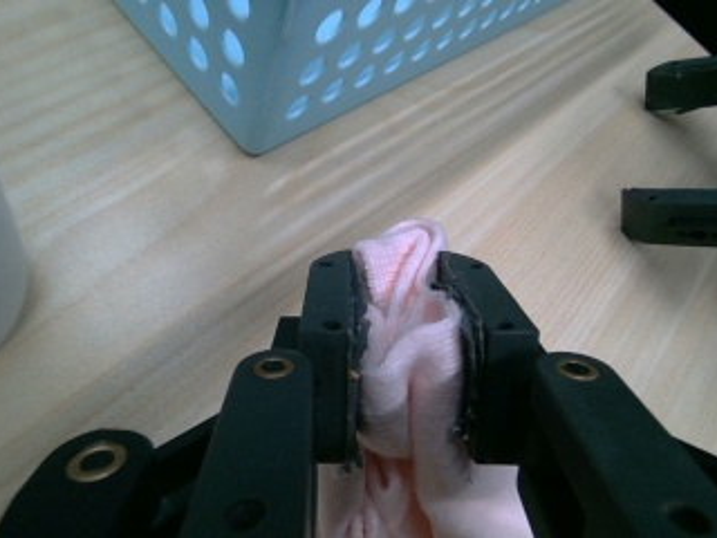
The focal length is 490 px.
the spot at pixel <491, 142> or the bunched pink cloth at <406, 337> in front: The bunched pink cloth at <406, 337>.
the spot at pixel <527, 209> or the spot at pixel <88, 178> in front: The spot at pixel <88, 178>.
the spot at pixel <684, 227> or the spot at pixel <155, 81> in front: The spot at pixel <155, 81>.
